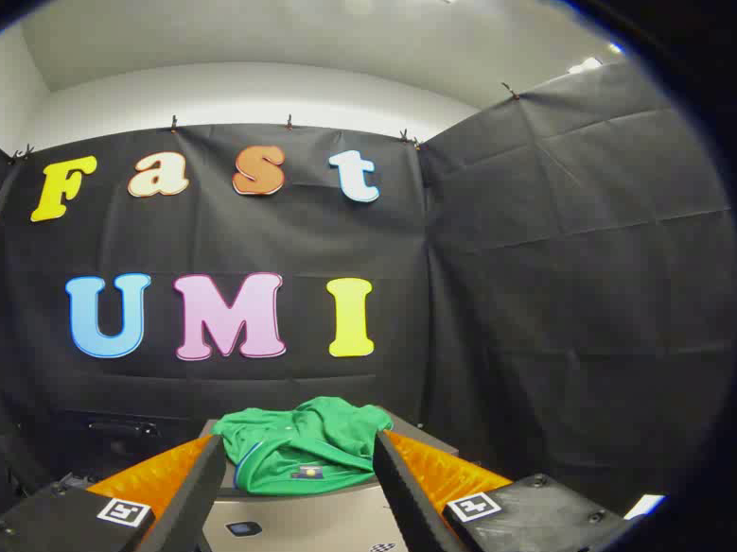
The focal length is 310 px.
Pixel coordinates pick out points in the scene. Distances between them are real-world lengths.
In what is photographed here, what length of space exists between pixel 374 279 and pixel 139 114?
1.548 m

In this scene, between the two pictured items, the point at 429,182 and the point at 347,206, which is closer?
the point at 347,206

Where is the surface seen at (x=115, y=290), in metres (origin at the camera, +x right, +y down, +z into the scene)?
(-0.808, 0.033, 0.761)

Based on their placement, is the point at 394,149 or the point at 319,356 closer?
the point at 319,356

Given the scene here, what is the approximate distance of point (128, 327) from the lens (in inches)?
29.60

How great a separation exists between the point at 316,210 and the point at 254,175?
11.41 inches

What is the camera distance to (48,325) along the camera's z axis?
24.09 inches

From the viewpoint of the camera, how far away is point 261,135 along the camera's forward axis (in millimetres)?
1152

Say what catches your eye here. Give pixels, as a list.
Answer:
- beige washing machine (307, 544)

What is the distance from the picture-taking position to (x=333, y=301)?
3.455 feet

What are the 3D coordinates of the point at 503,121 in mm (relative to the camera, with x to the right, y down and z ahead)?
(569, -697, 987)

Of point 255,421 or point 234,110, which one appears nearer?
point 255,421

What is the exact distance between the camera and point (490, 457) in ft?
2.494

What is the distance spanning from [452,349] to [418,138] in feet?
4.257

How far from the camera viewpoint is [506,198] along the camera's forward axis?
3.194 ft

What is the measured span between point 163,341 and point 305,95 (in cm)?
172.1

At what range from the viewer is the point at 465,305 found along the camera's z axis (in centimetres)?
105.8

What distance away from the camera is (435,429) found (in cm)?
100.5
